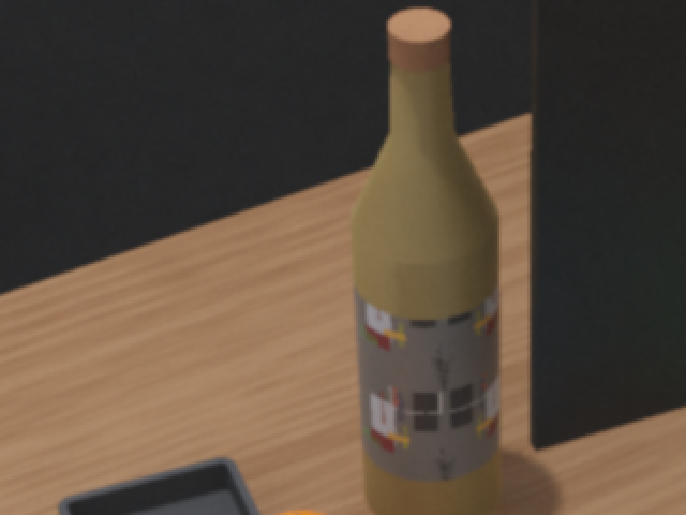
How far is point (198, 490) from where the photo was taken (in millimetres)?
1455

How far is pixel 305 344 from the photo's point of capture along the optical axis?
1.56 m

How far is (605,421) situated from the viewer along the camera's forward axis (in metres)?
1.35

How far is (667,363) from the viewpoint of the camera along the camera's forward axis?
134.2cm

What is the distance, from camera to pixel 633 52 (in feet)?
4.00

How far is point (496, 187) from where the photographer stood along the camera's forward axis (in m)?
1.68

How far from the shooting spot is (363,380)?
4.563 feet

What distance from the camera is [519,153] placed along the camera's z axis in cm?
171.1

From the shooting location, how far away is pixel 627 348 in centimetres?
132.5
